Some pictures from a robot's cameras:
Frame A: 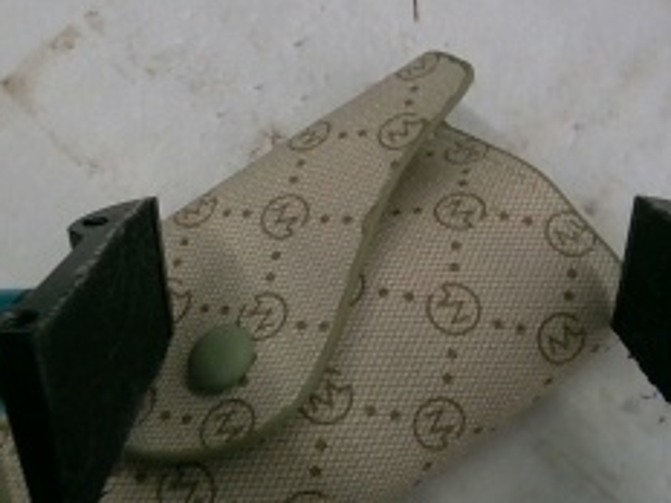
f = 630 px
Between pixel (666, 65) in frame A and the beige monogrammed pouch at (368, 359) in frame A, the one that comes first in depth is the beige monogrammed pouch at (368, 359) in frame A.
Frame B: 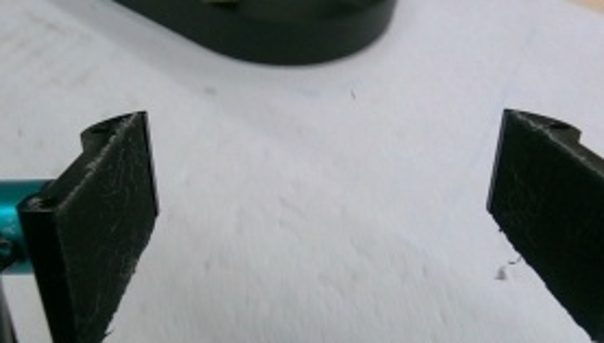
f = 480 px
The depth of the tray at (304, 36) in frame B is 0.246 meters.
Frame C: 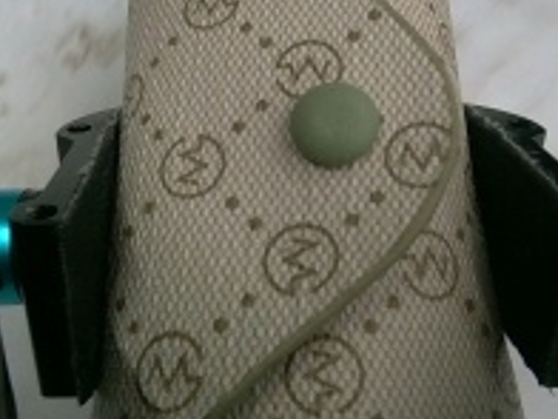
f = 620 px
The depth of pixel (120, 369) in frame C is 0.079 meters.
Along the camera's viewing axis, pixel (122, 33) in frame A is 0.159 meters out.
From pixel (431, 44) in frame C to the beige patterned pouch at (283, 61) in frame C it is 0.022 meters.
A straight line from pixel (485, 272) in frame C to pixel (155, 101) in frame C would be 0.053 meters long.
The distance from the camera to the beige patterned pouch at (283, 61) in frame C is 0.087 meters.
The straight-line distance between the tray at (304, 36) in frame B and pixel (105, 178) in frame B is 0.184 meters.
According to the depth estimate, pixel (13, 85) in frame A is 0.157 meters from the camera.
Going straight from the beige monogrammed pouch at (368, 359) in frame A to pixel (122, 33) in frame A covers 0.112 meters.
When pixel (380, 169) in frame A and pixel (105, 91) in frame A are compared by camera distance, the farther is pixel (105, 91) in frame A.
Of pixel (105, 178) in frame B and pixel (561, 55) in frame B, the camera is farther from pixel (561, 55) in frame B.
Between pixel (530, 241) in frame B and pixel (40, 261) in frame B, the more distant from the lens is pixel (530, 241) in frame B.
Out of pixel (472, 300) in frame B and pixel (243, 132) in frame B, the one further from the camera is pixel (243, 132) in frame B.
